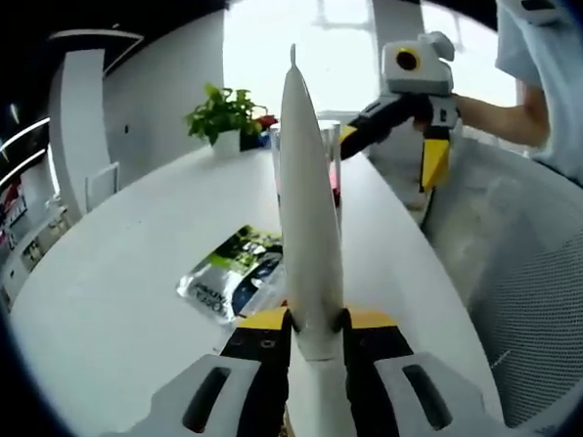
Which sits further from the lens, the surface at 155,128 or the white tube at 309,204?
the surface at 155,128

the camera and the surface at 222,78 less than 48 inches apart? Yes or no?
no

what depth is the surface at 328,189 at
3.1 inches

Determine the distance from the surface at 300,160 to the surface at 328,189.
0.6 inches

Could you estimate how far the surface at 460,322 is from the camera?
5.3 inches

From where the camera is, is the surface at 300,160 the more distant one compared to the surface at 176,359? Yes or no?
no

